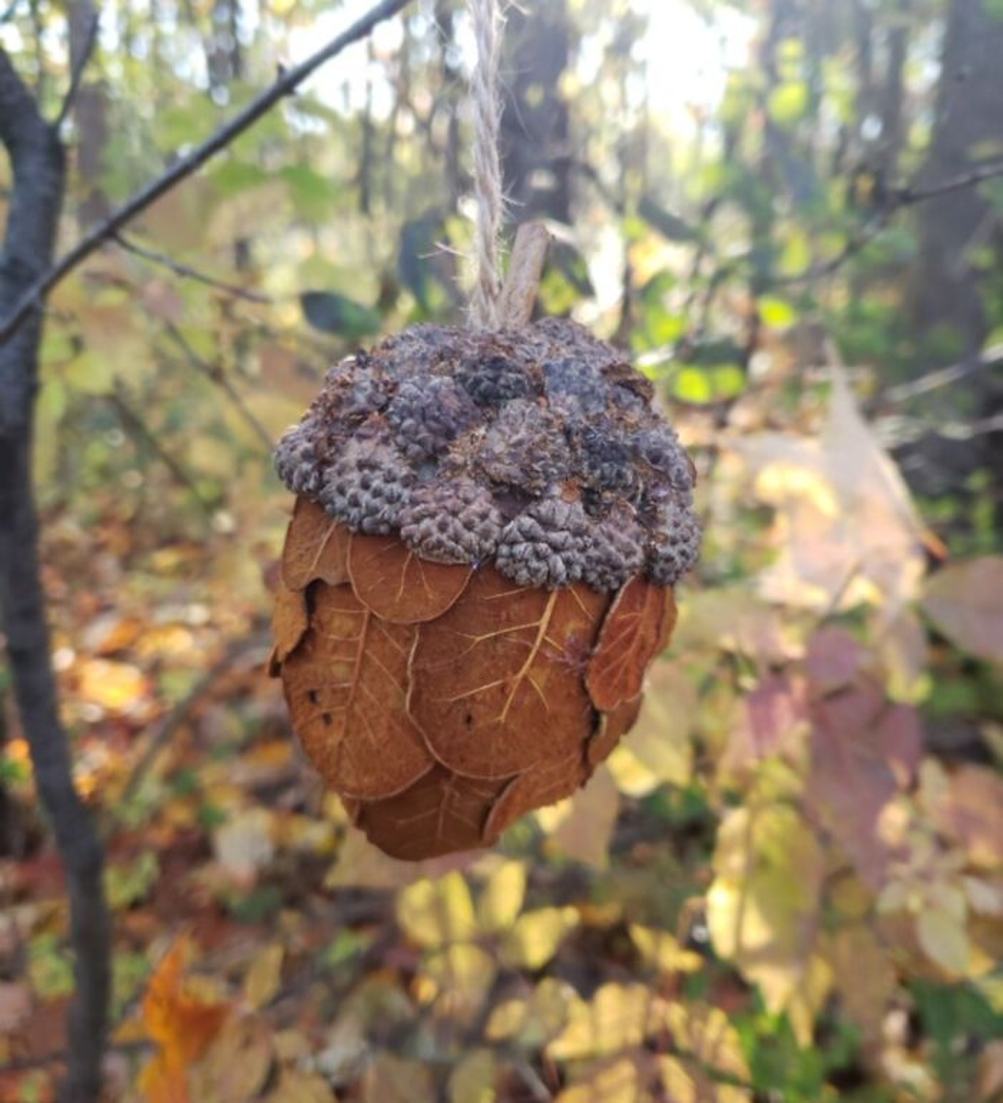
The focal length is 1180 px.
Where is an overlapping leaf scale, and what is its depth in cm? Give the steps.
Location: (354, 696)
Opposite edges: (328, 588), (377, 797)
Span in the image = sqrt((377 - 328)**2 + (797 - 588)**2) = 215 px
Actual span ~ 4.4 cm
Depth = focal length * actual span / span in the image = 1180 * 4.4 / 215 = 24.1 cm
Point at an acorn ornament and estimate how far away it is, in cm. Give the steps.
Location: (477, 570)
Opposite edges: (413, 858), (542, 231)
Span in the image = sqrt((542 - 413)**2 + (858 - 231)**2) = 640 px
Actual span ~ 13.0 cm
Depth = focal length * actual span / span in the image = 1180 * 13.0 / 640 = 24.0 cm
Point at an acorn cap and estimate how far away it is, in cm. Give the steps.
Location: (502, 456)
Opposite edges: (307, 413), (691, 496)
Span in the image = sqrt((691 - 307)**2 + (496 - 413)**2) = 393 px
Actual span ~ 7.9 cm
Depth = focal length * actual span / span in the image = 1180 * 7.9 / 393 = 23.7 cm
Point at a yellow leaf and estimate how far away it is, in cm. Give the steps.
Location: (773, 908)
Opposite edges: (752, 808), (798, 1037)
Span in the image = sqrt((798 - 752)**2 + (1037 - 808)**2) = 234 px
Actual span ~ 7.8 cm
Depth = focal length * actual span / span in the image = 1180 * 7.8 / 234 = 39.3 cm
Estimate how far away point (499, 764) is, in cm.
24.0
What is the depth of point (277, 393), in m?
0.481
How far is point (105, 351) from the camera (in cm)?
48.0
